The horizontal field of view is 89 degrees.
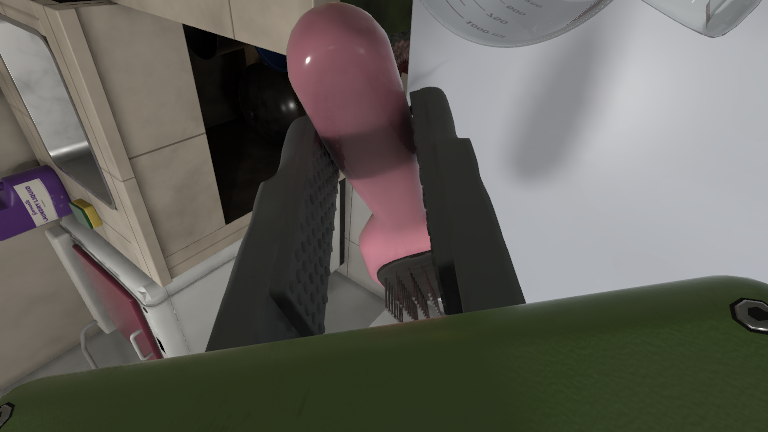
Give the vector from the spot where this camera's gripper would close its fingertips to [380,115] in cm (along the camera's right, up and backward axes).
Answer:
(0.3, -1.0, 3.5)

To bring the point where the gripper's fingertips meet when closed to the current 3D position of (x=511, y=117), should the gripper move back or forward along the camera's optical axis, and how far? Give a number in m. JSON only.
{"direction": "forward", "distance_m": 0.206}

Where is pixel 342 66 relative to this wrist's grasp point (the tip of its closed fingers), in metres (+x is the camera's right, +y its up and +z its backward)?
(-0.005, -0.003, 0.051)

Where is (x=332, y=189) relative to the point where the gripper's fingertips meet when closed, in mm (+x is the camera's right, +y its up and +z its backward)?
(-12, -29, 19)

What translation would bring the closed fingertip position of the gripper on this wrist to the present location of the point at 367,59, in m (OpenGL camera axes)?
(0.001, -0.002, 0.051)

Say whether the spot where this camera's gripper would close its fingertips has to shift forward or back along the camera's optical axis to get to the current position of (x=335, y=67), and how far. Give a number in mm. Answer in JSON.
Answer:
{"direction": "back", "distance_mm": 51}

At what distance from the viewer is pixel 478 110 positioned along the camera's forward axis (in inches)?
14.29

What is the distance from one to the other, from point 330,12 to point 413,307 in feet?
0.652

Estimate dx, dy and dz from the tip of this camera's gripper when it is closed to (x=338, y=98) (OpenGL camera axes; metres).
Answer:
(-0.007, -0.008, 0.044)

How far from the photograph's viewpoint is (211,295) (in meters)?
1.267

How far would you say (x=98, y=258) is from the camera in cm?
118.7

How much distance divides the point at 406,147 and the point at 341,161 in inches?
0.82

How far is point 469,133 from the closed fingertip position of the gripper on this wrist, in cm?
25.7

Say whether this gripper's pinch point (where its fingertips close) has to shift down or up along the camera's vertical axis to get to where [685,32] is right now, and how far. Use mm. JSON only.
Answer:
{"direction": "up", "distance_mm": 82}

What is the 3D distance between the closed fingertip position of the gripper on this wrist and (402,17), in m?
0.564

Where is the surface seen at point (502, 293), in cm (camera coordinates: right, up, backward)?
(1.9, -1.2, -6.3)

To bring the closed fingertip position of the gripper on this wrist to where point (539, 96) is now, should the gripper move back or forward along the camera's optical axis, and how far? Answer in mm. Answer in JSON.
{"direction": "forward", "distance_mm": 184}

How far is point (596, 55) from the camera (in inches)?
11.38

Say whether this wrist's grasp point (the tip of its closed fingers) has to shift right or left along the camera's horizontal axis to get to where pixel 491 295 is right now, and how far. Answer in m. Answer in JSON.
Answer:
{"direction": "right", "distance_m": 0.022}

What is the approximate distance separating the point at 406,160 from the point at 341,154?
0.87 inches
